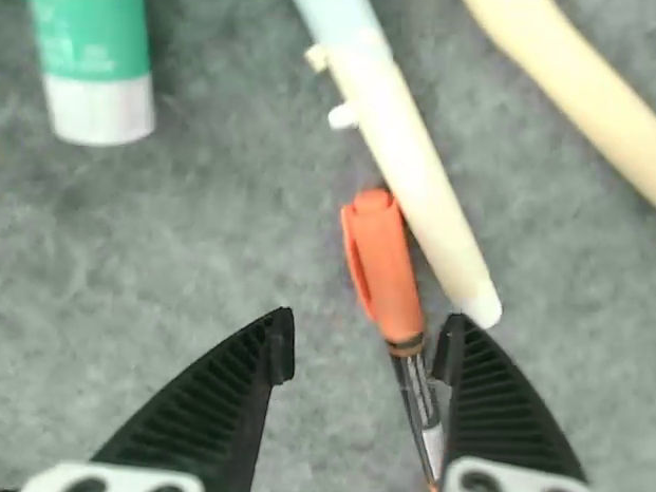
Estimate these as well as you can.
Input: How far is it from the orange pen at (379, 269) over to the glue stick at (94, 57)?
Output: 0.081 m
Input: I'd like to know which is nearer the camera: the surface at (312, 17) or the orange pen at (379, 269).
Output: the surface at (312, 17)
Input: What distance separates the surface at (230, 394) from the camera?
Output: 0.098 m
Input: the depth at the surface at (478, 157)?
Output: 0.111 m
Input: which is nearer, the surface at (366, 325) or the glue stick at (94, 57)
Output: the glue stick at (94, 57)
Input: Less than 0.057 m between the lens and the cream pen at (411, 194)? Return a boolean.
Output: false
